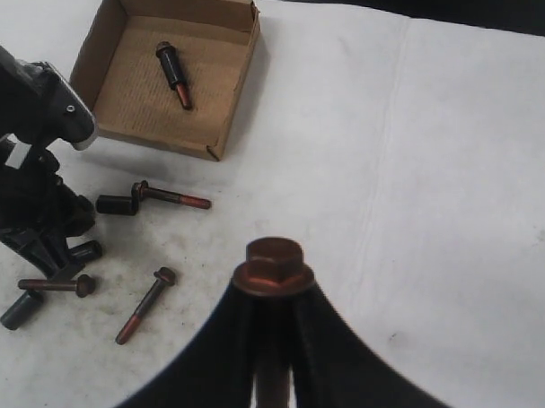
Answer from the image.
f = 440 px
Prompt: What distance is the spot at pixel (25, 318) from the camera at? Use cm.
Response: 40.7 cm

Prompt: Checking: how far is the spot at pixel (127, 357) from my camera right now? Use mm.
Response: 395 mm

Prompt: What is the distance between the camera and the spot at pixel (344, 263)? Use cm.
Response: 38.5 cm

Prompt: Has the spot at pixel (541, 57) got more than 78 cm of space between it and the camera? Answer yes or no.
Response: No

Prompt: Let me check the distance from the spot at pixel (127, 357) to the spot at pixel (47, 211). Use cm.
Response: 15.4 cm

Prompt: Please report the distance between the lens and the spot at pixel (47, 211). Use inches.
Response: 12.5 in

